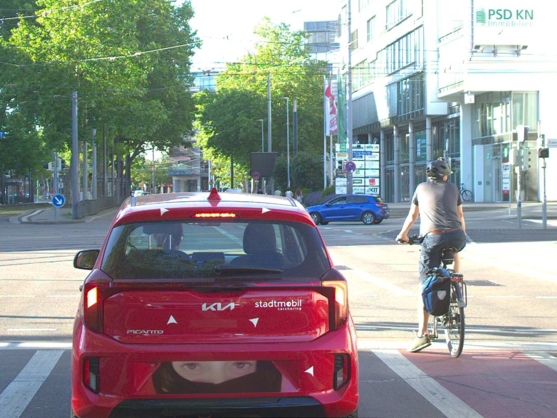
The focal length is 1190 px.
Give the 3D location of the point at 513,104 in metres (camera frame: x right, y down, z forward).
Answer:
(13.85, -6.12, 70.34)

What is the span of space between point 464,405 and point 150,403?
3002mm

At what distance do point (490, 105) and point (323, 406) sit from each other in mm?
70277

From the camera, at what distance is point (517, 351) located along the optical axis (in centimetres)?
1149

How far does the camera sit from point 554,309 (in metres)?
15.7

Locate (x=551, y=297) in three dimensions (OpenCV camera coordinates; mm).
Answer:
(3952, 1278, 17287)

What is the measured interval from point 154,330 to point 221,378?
446 mm

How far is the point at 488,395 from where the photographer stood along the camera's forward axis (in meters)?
8.99

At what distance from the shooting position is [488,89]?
222ft

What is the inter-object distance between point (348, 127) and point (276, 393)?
230 feet

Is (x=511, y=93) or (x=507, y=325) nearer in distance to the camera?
(x=507, y=325)

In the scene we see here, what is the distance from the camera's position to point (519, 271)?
22956mm

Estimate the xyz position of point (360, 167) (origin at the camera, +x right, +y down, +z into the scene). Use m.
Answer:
(4.24, -2.12, 61.49)

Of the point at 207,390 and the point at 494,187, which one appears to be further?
the point at 494,187

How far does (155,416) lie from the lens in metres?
6.25

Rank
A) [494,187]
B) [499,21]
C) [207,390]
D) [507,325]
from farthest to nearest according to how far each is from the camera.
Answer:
[494,187] → [499,21] → [507,325] → [207,390]

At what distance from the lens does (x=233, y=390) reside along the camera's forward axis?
630cm

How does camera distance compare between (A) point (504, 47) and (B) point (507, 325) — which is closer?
(B) point (507, 325)

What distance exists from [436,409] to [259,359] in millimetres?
2489

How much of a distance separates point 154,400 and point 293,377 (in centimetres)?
75

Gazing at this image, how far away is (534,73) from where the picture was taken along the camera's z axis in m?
68.0

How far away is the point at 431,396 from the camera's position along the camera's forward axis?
29.4 feet

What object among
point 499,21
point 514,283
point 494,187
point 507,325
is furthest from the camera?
point 494,187
